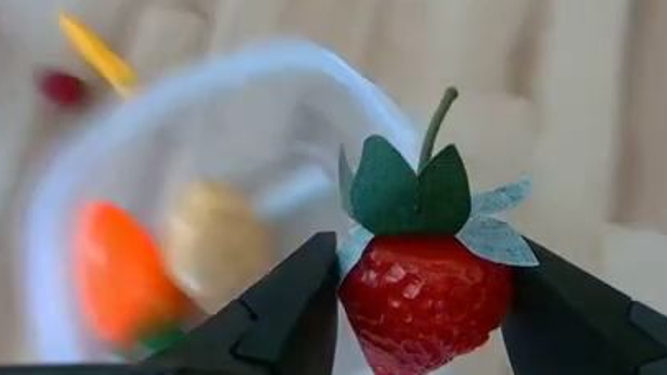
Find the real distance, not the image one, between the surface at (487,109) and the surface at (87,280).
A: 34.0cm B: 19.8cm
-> B: 19.8cm
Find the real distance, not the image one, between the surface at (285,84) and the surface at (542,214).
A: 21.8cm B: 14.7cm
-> B: 14.7cm
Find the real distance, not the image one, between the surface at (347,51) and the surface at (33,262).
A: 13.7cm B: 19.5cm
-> B: 19.5cm
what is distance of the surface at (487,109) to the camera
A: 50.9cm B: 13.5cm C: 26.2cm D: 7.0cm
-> C: 26.2cm
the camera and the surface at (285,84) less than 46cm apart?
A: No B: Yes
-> B: Yes
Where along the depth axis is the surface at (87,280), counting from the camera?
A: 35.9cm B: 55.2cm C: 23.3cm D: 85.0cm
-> C: 23.3cm
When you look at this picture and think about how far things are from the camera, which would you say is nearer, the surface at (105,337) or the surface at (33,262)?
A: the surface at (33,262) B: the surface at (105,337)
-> B: the surface at (105,337)
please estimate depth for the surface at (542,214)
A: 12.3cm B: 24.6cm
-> B: 24.6cm
